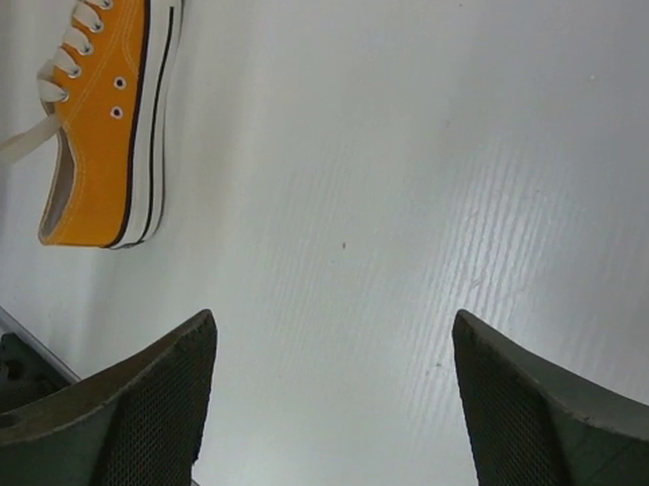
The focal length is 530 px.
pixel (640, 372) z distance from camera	8.2 in.
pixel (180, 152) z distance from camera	15.0 in.
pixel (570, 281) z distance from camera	8.8 in.
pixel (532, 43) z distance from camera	9.2 in.
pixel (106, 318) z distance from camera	17.4 in.
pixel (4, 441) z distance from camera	2.4 in.
